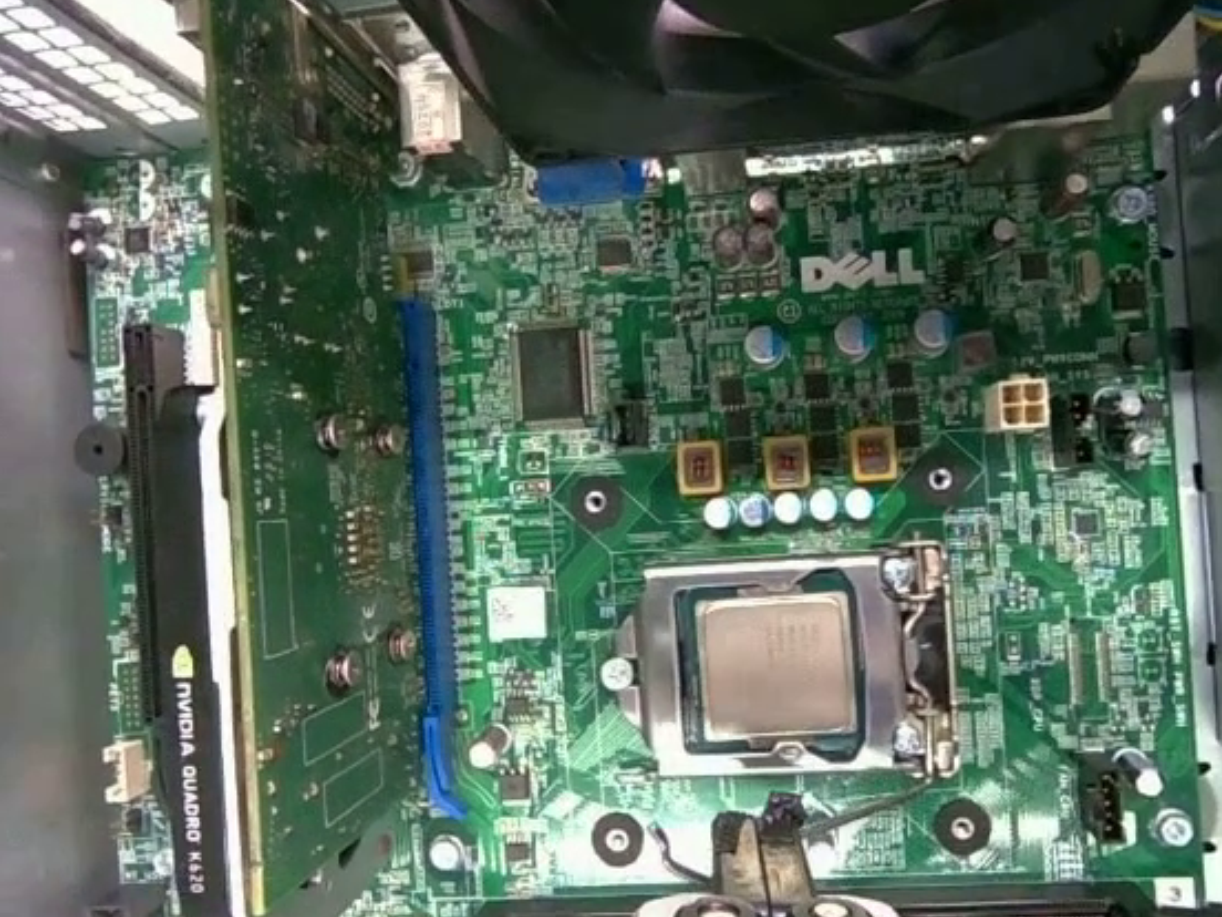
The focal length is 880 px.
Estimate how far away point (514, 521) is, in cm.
19.6
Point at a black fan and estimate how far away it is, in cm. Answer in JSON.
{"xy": [596, 47], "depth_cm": 12.4}
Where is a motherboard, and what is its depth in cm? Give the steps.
Location: (669, 506)
Edges: (103, 487), (1170, 415)
Apparent span = √((1170 - 103)² + (487 - 415)²) = 1069 px
True span ≈ 24.0 cm
Depth = focal length · true span / apparent span = 880 · 24.0 / 1069 = 19.8 cm
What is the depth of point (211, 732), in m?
0.128
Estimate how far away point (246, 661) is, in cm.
12.6
